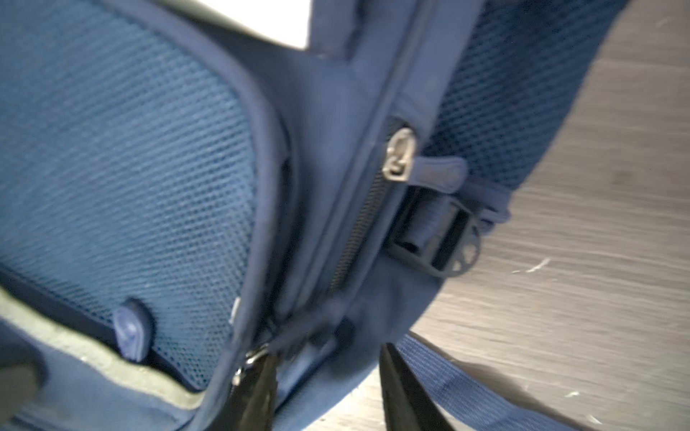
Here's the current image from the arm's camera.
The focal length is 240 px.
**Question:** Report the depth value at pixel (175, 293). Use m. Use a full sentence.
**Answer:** In this image, the depth of pixel (175, 293) is roughly 0.073 metres.

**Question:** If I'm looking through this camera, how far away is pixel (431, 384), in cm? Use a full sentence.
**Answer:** Seen from the camera, pixel (431, 384) lies at a depth of 14.3 centimetres.

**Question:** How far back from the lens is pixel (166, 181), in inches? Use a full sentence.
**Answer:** The z-distance from the camera to pixel (166, 181) is 2.4 inches.

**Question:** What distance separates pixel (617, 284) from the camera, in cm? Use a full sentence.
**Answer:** The depth of pixel (617, 284) is 13.0 centimetres.

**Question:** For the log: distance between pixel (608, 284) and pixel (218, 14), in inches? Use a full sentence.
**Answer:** Taking depth into account, pixel (608, 284) and pixel (218, 14) are 8.0 inches apart.

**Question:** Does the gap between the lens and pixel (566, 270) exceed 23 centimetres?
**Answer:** No.

